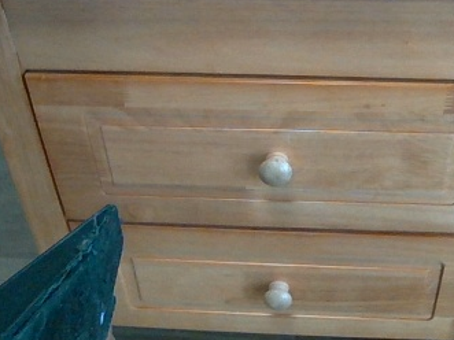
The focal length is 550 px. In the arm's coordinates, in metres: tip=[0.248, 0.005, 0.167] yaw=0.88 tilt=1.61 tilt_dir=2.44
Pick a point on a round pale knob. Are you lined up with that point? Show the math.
Round pale knob: pixel (276, 167)
Spot straight below the gripper: below the picture
Error right in the picture ≈ -0.024 m
Error up in the picture ≈ 0.259 m
Picture right, in the arm's axes = (cos(yaw), sin(yaw)) = (cos(0.88), sin(0.88)) = (0.637, 0.771)
Picture up, in the arm's axes = (-sin(yaw), cos(yaw)) = (-0.771, 0.637)
Move = error right · picture right + error up · picture up = -0.024 · (0.637, 0.771) + 0.259 · (-0.771, 0.637) = (-0.215, 0.146) m
Goal = tip + move = (0.248, 0.005) + (-0.215, 0.146) = (0.033, 0.151) m
Distance to move = √((-0.215)² + 0.146²) = 0.260 m
Lined up (within 0.02 m)? 0.260 ≥ 0.02, so no
